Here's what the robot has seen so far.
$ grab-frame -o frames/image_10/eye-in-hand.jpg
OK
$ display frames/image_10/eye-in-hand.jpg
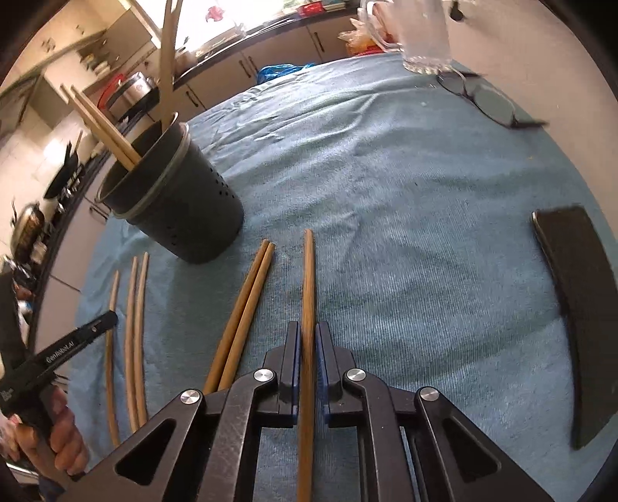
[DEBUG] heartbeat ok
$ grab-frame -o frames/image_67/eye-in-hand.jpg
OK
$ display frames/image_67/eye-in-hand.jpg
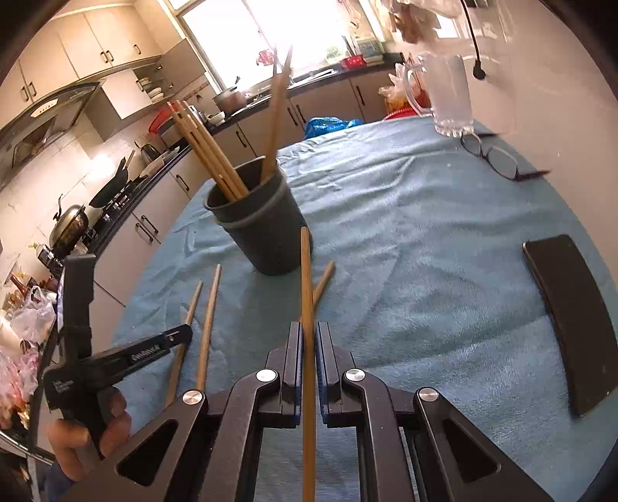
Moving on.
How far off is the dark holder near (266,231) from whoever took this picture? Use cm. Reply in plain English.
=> 21.0cm from the camera.
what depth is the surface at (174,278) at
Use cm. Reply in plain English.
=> It's 33.9cm away.
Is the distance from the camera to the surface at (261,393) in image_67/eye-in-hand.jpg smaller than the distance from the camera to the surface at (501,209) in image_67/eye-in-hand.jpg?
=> Yep
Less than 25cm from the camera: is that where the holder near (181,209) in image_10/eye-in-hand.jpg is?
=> Yep
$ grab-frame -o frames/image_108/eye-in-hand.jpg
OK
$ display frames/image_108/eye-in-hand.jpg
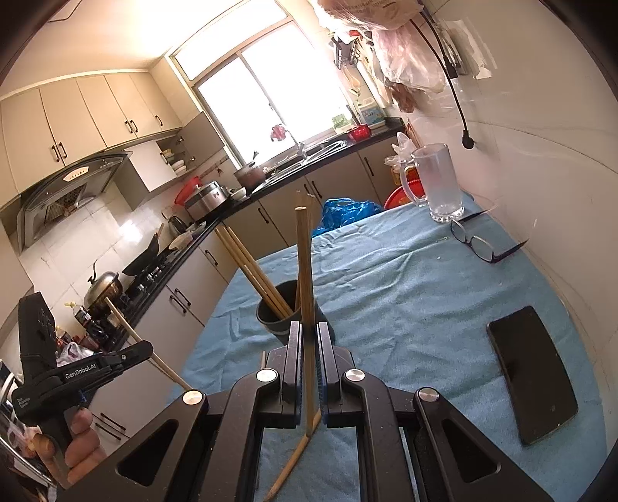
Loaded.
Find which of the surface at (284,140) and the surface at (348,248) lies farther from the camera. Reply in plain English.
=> It's the surface at (284,140).
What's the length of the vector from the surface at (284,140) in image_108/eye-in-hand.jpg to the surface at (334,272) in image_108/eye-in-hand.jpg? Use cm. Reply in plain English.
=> Straight line: 180.9cm.
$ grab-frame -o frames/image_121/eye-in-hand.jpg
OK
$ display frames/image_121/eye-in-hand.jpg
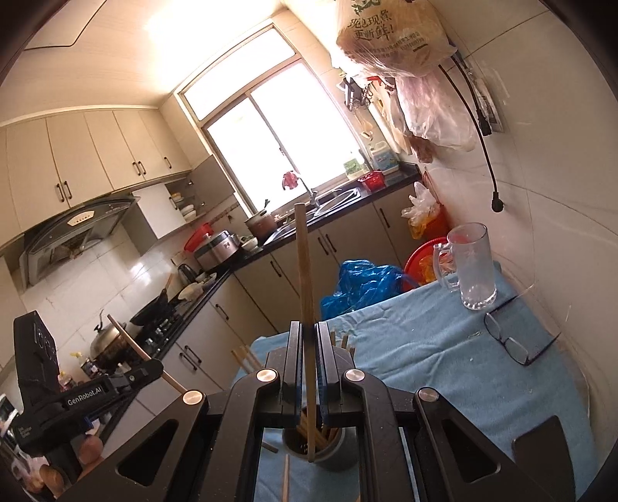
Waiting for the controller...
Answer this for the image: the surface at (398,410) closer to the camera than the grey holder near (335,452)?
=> Yep
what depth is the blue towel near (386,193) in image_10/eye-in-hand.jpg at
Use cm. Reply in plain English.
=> Around 15.3cm.
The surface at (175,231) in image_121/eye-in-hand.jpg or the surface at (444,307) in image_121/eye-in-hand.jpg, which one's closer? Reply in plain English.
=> Going with the surface at (444,307) in image_121/eye-in-hand.jpg.
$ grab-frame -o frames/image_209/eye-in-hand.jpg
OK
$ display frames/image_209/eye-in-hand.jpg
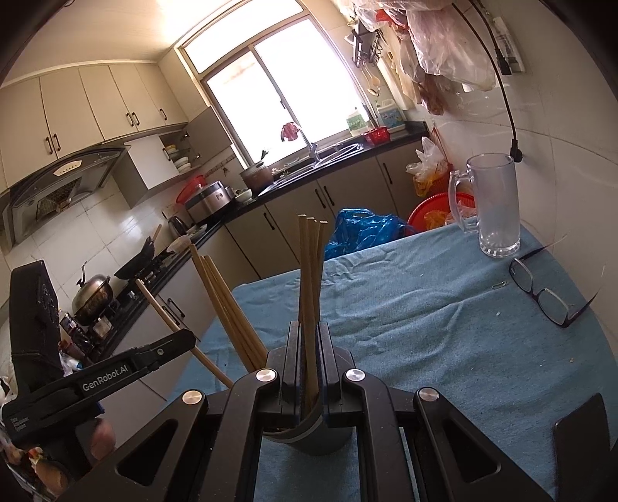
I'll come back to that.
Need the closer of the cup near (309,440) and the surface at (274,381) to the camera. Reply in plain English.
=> The surface at (274,381) is closer.
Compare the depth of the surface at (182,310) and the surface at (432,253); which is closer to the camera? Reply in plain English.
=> Pretty sure it's the surface at (432,253).
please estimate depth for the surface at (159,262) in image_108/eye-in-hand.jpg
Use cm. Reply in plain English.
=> Estimated at 134.1cm.
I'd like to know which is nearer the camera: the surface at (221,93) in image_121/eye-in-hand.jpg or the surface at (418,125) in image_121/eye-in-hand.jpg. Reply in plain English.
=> The surface at (418,125) in image_121/eye-in-hand.jpg is the nearer one.
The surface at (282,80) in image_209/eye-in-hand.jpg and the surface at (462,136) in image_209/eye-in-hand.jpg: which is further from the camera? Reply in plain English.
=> Probably the surface at (282,80) in image_209/eye-in-hand.jpg.
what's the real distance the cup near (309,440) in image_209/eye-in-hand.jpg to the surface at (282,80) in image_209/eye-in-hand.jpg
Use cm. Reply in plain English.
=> 211.8cm or so.
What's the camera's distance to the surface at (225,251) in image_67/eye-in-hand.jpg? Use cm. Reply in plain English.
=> I'd say 32.1cm.
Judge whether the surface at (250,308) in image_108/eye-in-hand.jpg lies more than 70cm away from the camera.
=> Nope
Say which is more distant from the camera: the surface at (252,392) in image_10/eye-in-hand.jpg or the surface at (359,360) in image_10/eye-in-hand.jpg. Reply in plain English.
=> The surface at (359,360) in image_10/eye-in-hand.jpg is deeper.
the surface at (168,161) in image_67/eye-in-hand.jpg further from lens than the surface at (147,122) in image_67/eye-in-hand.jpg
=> Nope
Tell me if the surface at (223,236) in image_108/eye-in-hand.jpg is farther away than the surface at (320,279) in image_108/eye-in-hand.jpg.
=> Nope
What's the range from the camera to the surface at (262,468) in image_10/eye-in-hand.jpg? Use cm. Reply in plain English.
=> Approximately 10.0cm.
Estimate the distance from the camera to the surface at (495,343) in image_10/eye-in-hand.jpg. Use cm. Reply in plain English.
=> Depth: 9.0cm.
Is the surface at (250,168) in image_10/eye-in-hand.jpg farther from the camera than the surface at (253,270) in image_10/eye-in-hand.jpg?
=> Yep
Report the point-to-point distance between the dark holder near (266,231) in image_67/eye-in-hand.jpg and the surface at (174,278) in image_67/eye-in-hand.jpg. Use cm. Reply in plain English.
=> It comes to 22.2cm.
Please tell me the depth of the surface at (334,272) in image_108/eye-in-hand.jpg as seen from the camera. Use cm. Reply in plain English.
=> The depth is 48.5cm.
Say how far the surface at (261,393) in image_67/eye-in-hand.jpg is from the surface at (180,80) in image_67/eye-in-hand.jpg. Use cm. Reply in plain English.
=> Straight line: 233.7cm.
